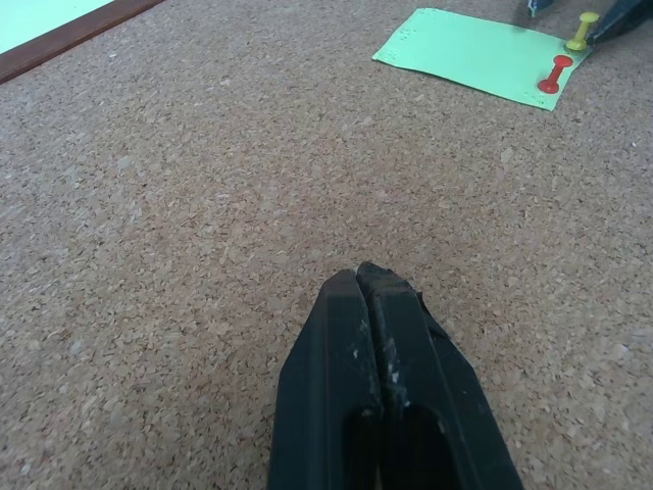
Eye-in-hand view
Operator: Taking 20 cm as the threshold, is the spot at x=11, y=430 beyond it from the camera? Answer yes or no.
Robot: no
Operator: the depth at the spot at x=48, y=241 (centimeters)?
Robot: 11.5 cm
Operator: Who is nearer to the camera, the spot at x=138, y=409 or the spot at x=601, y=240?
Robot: the spot at x=138, y=409
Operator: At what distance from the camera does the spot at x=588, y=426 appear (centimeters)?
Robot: 8.5 cm
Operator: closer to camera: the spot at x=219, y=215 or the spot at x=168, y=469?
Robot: the spot at x=168, y=469
